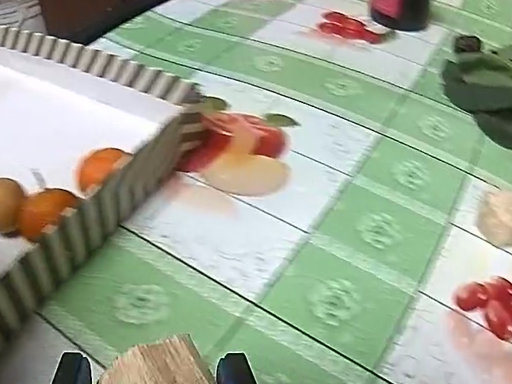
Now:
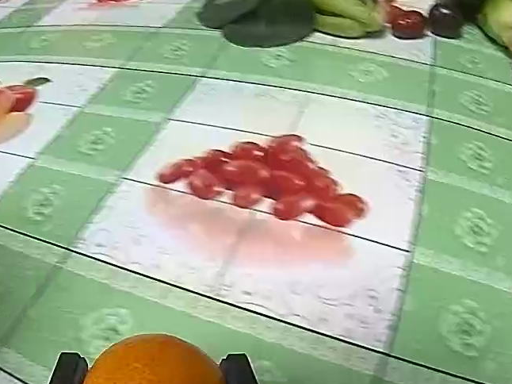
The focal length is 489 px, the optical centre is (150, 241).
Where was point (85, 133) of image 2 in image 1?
[362, 215]
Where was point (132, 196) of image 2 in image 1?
[434, 319]
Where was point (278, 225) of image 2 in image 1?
out of view
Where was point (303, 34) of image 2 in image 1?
out of view
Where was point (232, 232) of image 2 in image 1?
out of view
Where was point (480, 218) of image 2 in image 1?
out of view
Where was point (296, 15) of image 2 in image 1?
out of view
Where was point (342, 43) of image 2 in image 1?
out of view
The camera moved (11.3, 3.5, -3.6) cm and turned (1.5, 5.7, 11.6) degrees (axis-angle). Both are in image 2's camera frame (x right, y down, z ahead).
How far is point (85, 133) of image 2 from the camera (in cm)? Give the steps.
Match in image 1: (362, 215)
Lens distortion: too large to triangulate
Estimated depth ≈ 26.6 cm
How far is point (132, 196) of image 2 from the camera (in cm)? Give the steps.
Match in image 1: (434, 319)
Lens distortion: too large to triangulate
Estimated depth ≈ 22.4 cm
